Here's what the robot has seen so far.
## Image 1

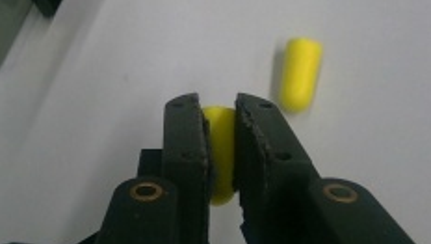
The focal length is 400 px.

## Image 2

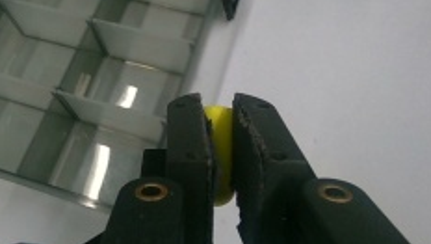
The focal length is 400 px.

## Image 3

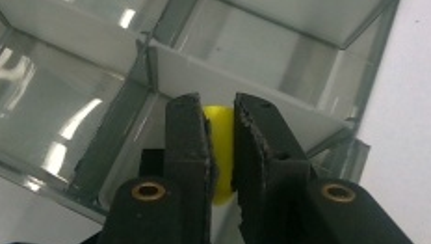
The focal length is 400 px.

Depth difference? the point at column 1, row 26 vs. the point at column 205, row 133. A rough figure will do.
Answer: 64 mm
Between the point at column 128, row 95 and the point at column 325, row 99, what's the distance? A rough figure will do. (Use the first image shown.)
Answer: 71 mm
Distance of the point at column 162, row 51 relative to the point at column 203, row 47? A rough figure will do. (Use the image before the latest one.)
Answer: 29 mm
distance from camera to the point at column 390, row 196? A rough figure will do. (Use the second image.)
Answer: 241 mm
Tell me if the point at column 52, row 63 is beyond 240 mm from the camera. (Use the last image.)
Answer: No
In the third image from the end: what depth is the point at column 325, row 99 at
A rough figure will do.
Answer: 151 mm
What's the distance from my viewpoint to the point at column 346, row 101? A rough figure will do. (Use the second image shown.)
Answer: 260 mm
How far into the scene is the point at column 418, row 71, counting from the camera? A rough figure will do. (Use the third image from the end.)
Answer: 159 mm
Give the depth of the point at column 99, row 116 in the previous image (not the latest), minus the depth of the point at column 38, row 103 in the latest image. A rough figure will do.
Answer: 81 mm
